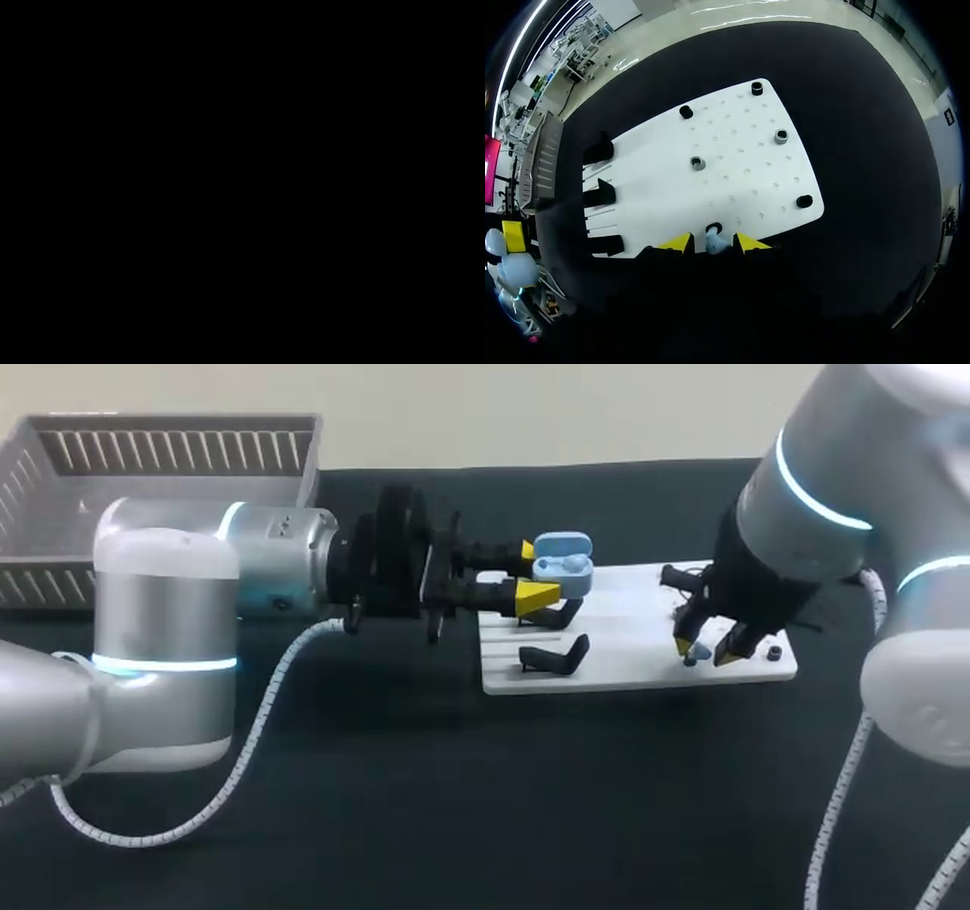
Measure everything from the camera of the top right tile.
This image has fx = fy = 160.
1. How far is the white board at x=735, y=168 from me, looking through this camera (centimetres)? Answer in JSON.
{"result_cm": 14.5}
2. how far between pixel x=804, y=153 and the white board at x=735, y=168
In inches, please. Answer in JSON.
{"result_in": 2.7}
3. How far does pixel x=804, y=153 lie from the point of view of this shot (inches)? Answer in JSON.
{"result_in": 5.3}
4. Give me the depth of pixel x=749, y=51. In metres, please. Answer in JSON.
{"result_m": 0.178}
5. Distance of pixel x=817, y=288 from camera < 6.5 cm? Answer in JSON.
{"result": false}
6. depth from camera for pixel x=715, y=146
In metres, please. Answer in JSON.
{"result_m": 0.153}
